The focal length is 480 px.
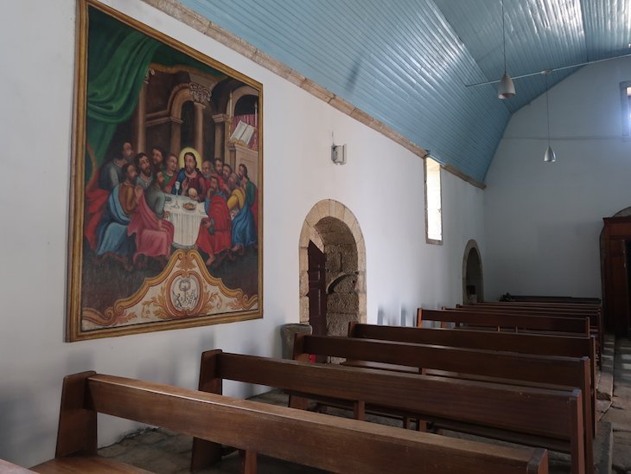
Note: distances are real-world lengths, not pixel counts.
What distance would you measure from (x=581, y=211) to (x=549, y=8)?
195 inches

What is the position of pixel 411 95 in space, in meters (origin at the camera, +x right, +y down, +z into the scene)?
(1.35, -1.98, 6.75)

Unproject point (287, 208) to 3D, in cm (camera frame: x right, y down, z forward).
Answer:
(-27, -28, 458)

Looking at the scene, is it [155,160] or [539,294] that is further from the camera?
[539,294]

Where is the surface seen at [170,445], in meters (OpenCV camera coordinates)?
(-0.89, 1.28, 2.96)

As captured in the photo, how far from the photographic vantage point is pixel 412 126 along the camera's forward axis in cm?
729

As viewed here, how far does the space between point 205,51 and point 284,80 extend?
1064mm

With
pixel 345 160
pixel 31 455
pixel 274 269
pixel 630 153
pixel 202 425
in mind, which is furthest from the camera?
pixel 630 153

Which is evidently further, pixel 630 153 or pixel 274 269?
pixel 630 153

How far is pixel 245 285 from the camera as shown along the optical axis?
4023 millimetres

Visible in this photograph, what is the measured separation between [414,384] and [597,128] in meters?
10.7

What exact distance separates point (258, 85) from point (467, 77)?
4864 mm

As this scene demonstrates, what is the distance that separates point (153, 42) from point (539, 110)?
1020cm

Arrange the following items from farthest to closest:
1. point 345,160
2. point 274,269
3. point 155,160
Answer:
point 345,160
point 274,269
point 155,160

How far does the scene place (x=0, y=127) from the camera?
2479 mm

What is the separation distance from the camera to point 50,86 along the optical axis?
272 cm

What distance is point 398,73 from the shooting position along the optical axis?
6168 mm

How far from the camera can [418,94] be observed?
6863 millimetres

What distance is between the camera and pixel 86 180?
2832 mm

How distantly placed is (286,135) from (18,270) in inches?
107

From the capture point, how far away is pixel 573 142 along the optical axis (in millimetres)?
10828

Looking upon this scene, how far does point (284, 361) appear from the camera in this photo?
262cm
